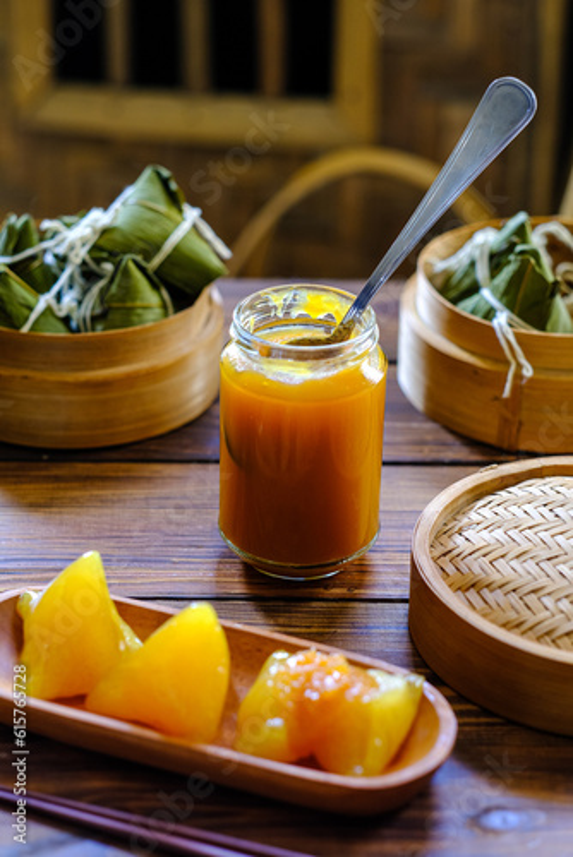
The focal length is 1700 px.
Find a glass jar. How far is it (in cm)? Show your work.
Position in the image: (299, 432)
Edge pixels: (299, 576), (302, 285)
Size in pixels = √((302 - 299)² + (576 - 285)²) = 291 px
Physical size ≈ 11.6 cm
Depth = focal length · physical size / size in pixels = 1700 · 11.6 / 291 = 67.8 cm
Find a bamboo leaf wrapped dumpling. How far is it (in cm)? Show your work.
Position in the image: (156, 230)
Edge pixels: (127, 194), (205, 285)
Size in pixels = √((205 - 127)² + (285 - 194)²) = 120 px
Physical size ≈ 5.7 cm
Depth = focal length · physical size / size in pixels = 1700 · 5.7 / 120 = 80.8 cm
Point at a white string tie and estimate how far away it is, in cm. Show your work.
Position in the image: (510, 352)
Edge pixels: (501, 312), (508, 398)
Size in pixels = √((508 - 501)² + (398 - 312)²) = 86 px
Physical size ≈ 3.9 cm
Depth = focal length · physical size / size in pixels = 1700 · 3.9 / 86 = 77.1 cm
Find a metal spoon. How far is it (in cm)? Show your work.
Position in the image: (446, 184)
Edge pixels: (323, 345), (525, 84)
Size in pixels = √((525 - 323)² + (345 - 84)²) = 330 px
Physical size ≈ 12.8 cm
Depth = focal length · physical size / size in pixels = 1700 · 12.8 / 330 = 65.9 cm
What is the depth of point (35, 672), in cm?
61.4
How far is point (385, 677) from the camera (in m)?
0.600
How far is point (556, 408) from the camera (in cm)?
77.8
